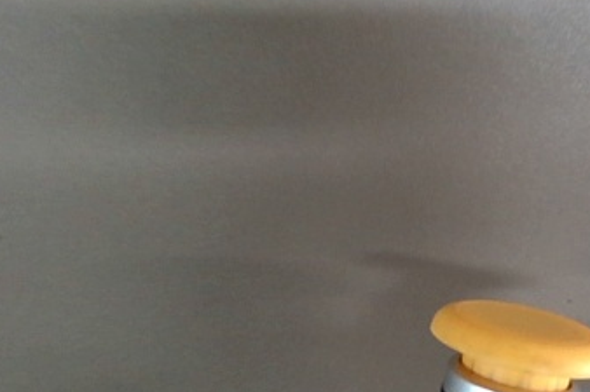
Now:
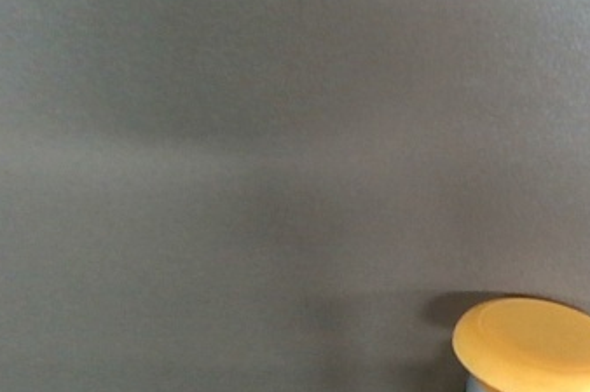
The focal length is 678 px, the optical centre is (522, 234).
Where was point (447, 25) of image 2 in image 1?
[409, 21]
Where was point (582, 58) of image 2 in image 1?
[523, 44]
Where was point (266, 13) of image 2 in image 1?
[259, 18]
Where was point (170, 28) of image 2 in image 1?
[181, 35]
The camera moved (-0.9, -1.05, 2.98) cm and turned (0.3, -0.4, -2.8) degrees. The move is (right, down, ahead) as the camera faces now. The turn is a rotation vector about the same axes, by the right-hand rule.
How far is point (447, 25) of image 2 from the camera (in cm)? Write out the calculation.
Same point in image 1: (409, 21)
Lens distortion: small
Without the rotation = (409, 21) rotated by (-0.3, 0.4, 2.8) degrees = (424, 20)
Disparity in x = 424 − 447 = -23 px
Pixels from centre = 424 − 522 = -98 px
Depth = (focal length × move right − pixels from centre × move ahead) / disparity = (678 × (-0.9) − (-98) × 2.98) / (-23) = (-610.2 − (-292.04)) / (-23) = -318.16 / (-23) = 13.8 cm
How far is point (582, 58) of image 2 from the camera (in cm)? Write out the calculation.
Same point in image 1: (523, 44)
Lens distortion: small
Without the rotation = (523, 44) rotated by (-0.3, 0.4, 2.8) degrees = (537, 48)
Disparity in x = 537 − 582 = -45 px
Pixels from centre = 537 − 522 = 15 px
Depth = (focal length × move right − pixels from centre × move ahead) / disparity = (678 × (-0.9) − 15 × 2.98) / (-45) = (-610.2 − 44.7) / (-45) = -654.9 / (-45) = 14.6 cm
